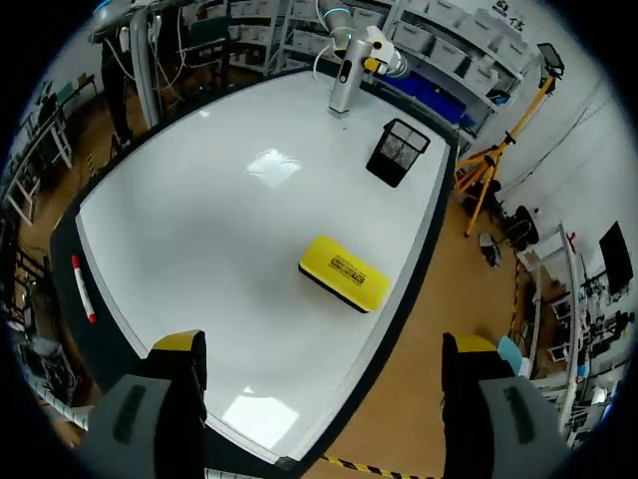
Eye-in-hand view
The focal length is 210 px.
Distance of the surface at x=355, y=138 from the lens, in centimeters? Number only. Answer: 42.3
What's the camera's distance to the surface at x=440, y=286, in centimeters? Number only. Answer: 123.7
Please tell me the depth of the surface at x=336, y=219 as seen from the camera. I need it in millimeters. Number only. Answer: 312
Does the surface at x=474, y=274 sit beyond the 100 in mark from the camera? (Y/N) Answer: N
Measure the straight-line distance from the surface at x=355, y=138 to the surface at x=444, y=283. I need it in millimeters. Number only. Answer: 1231
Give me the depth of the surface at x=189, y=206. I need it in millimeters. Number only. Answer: 267
